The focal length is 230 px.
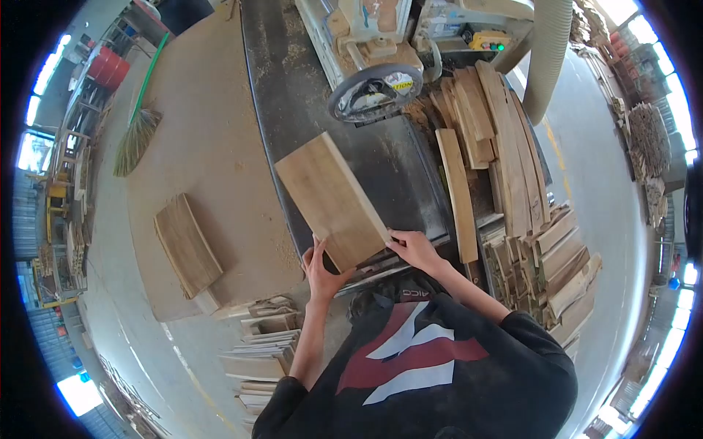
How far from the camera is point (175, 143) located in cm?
61.8

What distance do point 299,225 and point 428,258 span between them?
1.102 ft

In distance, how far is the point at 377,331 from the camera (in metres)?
0.384

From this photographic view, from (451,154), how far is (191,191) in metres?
0.808

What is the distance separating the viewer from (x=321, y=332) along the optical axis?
477 mm

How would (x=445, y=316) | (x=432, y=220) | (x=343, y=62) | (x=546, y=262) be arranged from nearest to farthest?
(x=445, y=316)
(x=343, y=62)
(x=432, y=220)
(x=546, y=262)

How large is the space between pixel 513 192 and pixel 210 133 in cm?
93.8

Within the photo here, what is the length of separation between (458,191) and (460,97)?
0.260 metres

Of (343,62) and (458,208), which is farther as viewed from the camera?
(458,208)

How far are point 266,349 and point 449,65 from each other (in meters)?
1.519

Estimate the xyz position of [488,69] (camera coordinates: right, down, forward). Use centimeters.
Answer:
(37.7, -41.6, 46.6)

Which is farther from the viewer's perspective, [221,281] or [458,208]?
[221,281]

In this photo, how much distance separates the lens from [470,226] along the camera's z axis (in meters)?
0.515

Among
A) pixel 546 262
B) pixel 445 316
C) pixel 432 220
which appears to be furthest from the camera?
pixel 546 262

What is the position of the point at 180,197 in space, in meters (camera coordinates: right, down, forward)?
(-0.599, -0.056, 0.588)

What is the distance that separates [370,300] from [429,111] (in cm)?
53.7

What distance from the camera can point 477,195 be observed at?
0.587 metres

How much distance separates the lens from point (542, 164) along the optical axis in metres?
0.594

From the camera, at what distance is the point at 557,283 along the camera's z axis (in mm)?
654

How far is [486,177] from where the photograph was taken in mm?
588

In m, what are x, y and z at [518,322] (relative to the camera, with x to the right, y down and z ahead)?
(0.292, 0.197, 0.295)

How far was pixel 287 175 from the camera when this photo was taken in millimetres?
573
